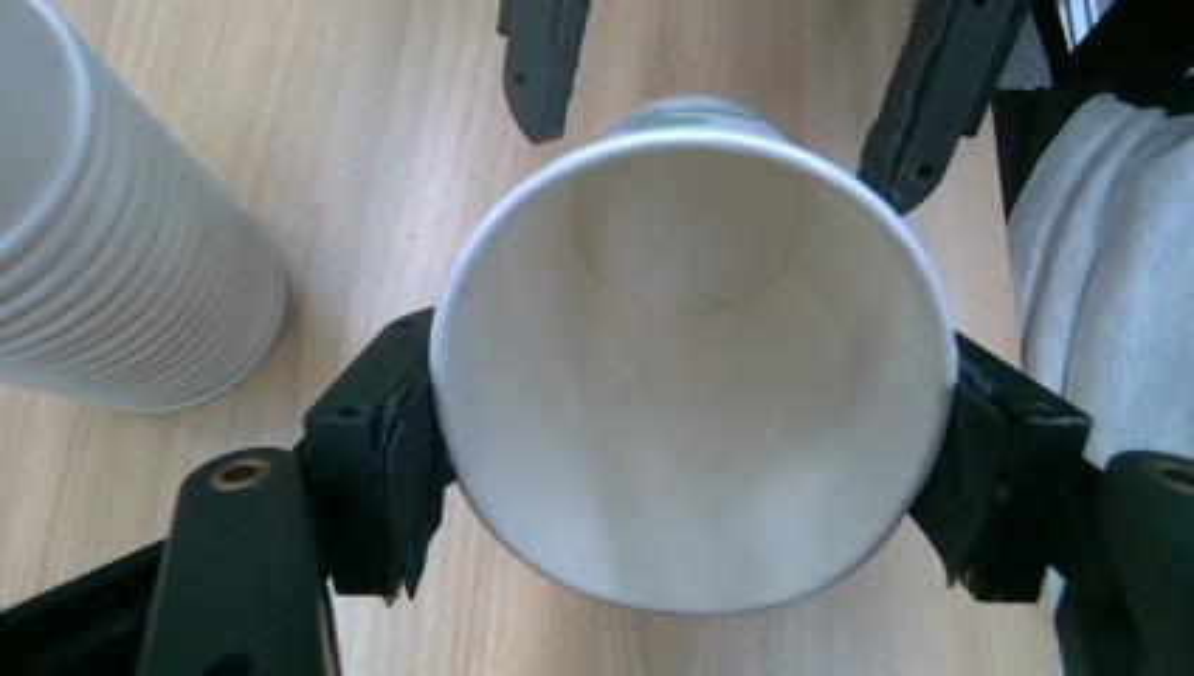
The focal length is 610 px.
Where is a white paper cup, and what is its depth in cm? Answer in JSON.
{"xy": [694, 359], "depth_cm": 12.2}
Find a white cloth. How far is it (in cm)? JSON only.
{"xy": [1099, 229], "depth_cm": 22.3}
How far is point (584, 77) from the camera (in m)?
0.229
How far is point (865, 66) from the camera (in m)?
0.243
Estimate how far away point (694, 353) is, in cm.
12.3
